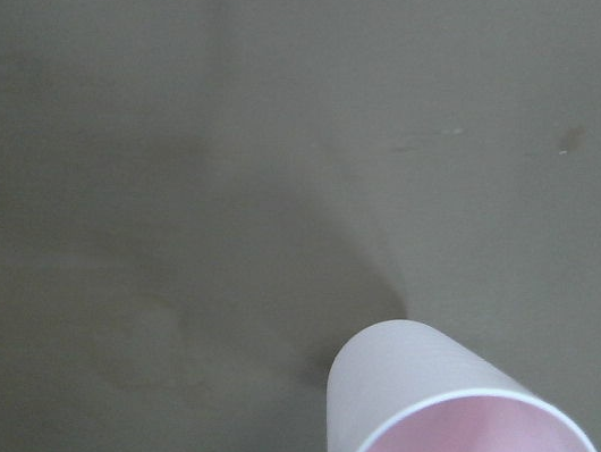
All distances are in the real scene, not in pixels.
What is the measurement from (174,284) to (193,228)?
2.7cm

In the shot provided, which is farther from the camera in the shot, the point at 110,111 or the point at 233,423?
the point at 233,423

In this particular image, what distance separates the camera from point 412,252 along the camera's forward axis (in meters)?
0.245

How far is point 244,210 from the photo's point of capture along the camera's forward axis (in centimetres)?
23.4

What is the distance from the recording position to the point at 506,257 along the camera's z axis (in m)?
0.250

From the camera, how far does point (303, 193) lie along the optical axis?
0.772 feet

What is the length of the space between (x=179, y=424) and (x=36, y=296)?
86 millimetres

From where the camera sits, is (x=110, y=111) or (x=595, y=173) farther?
(x=595, y=173)

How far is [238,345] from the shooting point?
0.799ft

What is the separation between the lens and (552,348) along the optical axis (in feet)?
0.851

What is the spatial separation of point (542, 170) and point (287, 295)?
0.131 metres

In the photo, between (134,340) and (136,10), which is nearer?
(136,10)

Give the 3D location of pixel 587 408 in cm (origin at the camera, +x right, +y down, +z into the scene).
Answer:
(14.4, 9.1, 26.7)

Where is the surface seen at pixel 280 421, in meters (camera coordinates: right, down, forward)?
(-0.009, 0.092, 0.252)

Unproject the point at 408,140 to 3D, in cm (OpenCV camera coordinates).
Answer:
(4.9, -3.8, 23.6)

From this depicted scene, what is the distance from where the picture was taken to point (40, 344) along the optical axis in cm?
23.4

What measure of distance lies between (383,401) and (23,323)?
0.161 m

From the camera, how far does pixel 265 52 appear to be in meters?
0.224

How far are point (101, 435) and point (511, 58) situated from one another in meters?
0.253

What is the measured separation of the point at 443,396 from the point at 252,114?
136 mm

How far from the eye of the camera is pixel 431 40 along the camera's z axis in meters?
0.230
